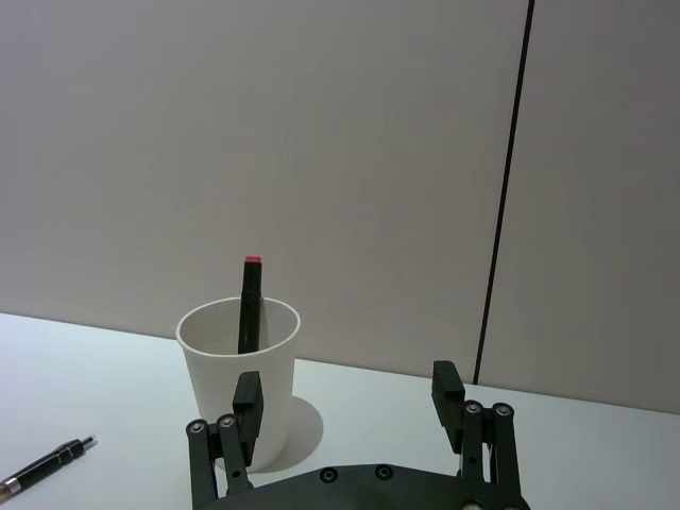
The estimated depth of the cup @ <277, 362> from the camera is 27.3 cm.
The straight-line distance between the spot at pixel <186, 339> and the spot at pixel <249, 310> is 5.0 cm.
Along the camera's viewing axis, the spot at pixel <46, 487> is 29.9 cm out.
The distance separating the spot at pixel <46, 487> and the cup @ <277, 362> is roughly 19.8 cm.
